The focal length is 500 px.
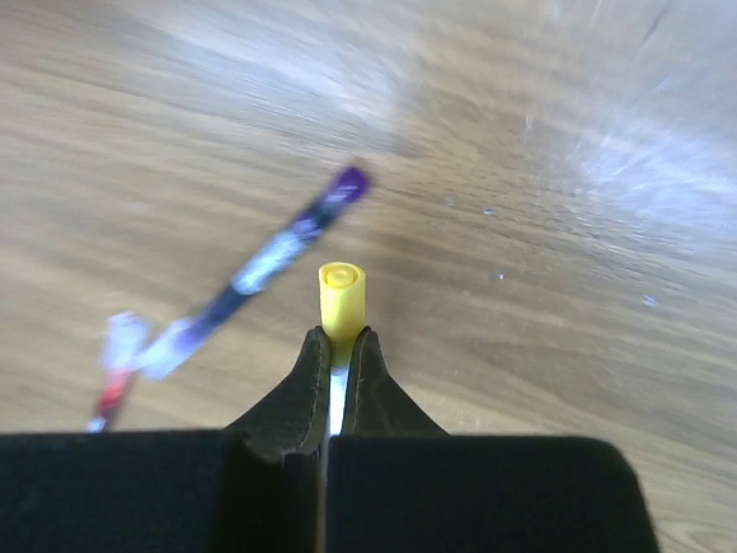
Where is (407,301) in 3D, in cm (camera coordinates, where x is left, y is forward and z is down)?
(-1.3, 17.3, 0.9)

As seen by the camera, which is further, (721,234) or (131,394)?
(131,394)

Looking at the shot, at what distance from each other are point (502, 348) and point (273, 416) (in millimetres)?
111

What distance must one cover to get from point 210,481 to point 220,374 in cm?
19.8

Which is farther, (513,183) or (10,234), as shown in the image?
(10,234)

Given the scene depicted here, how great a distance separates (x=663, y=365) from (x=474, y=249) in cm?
7.7

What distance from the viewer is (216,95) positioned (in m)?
0.143

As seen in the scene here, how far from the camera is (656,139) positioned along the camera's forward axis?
12.3 cm

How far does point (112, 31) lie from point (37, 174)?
0.069 metres

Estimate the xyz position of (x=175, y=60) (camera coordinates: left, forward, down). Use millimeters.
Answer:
(54, 139, -61)

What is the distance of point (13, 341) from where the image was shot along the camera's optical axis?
247 millimetres

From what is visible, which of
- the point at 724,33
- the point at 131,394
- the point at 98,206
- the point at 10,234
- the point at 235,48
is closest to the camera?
the point at 724,33

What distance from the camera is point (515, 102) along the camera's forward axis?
4.96 inches

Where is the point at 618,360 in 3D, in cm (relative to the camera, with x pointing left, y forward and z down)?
(-8.5, 16.8, 2.8)

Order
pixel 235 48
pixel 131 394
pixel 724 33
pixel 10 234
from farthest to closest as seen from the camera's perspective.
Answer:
pixel 131 394 > pixel 10 234 > pixel 235 48 > pixel 724 33

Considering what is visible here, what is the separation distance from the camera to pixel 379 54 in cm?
12.6

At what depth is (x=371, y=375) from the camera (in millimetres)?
106

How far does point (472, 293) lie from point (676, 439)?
0.100 m

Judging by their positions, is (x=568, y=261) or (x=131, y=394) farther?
(x=131, y=394)

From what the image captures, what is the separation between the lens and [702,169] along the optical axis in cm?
12.5

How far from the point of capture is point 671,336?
0.158 meters

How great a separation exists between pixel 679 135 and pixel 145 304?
7.68 inches

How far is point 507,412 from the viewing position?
19.6 cm
